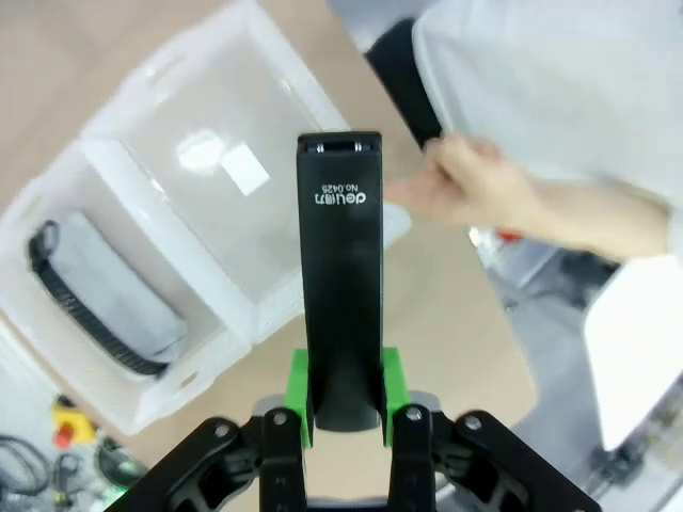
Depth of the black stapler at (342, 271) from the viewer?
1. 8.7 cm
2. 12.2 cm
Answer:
2. 12.2 cm
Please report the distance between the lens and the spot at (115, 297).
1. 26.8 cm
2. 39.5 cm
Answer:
2. 39.5 cm
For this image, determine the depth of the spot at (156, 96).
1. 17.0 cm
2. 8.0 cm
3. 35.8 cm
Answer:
3. 35.8 cm
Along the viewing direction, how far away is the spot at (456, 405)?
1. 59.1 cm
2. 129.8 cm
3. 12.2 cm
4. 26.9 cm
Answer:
1. 59.1 cm
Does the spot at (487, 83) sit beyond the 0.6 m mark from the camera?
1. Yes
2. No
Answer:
2. No
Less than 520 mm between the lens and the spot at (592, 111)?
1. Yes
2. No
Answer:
1. Yes
